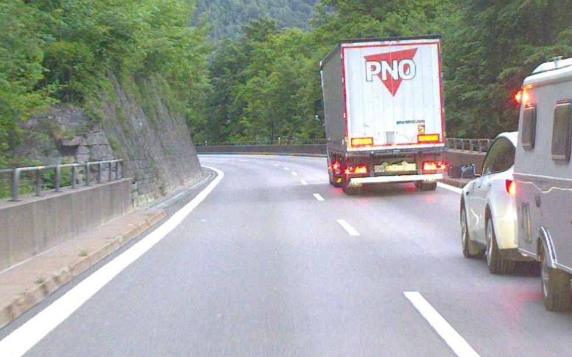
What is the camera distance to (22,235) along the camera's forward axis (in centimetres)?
2213

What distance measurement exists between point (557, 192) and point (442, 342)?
3045 millimetres

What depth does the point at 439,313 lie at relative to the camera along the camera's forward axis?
17339 millimetres

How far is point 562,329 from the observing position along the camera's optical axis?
626 inches

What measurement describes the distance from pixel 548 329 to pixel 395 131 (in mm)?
33040

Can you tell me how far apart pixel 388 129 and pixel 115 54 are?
7303 millimetres

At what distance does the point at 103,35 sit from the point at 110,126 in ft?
8.67

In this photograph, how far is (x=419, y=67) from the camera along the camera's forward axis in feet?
160

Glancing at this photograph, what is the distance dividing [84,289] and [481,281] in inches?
164

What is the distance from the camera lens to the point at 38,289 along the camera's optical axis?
18951mm

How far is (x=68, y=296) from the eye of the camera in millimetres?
19659

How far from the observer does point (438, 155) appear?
162ft

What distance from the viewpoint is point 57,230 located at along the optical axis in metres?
25.5

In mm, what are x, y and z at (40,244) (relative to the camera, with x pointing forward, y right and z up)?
(23719, -2949, -780)

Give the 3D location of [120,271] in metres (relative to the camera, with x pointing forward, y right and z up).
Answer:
(23.71, -1.99, -1.10)

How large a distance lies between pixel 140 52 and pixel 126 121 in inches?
303

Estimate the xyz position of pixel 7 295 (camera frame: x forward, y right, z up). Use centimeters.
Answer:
(1809, -255, -107)

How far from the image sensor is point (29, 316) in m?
17.1
